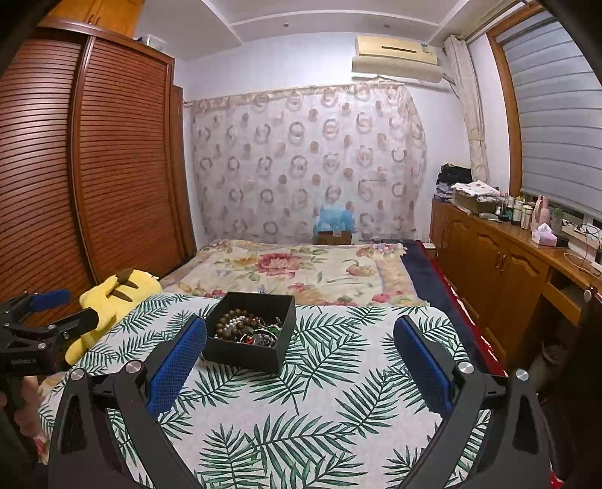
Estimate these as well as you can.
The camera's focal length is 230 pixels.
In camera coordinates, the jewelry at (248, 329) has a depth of 35 centimetres.
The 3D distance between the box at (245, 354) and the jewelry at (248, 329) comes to 7 centimetres.
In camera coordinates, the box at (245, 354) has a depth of 29 centimetres.
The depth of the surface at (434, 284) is 96 centimetres.
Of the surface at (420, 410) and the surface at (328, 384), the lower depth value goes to the surface at (420, 410).
